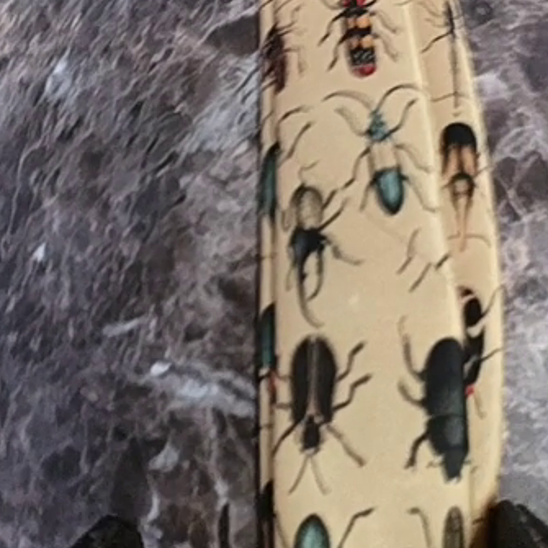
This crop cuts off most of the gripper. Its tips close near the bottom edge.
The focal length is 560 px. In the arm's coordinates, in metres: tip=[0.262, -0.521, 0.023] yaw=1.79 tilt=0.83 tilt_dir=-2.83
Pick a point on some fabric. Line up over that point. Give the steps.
Fabric: pixel (380, 296)
Going straight down, the gripper lands at: (317, 543)
Gap right in the picture ≈ 0.013 m
Gap up in the picture ≈ 0.046 m
Picture right, in the arm's axes = (cos(yaw), sin(yaw)) = (cos(1.79), sin(1.79)) = (-0.217, 0.976)
Picture up, in the arm's axes = (-sin(yaw), cos(yaw)) = (-0.976, -0.217)
Move = gap right × picture right + gap up × picture up = 0.013 × (-0.217, 0.976) + 0.046 × (-0.976, -0.217) = (-0.048, 0.003) m
Goal = tip + move = (0.262, -0.521) + (-0.048, 0.003) = (0.214, -0.518) m
Distance to move = √((-0.048)² + 0.003²) = 0.048 m
Lined up to begin with (within 0.02 m)? 0.048 ≥ 0.02, so no
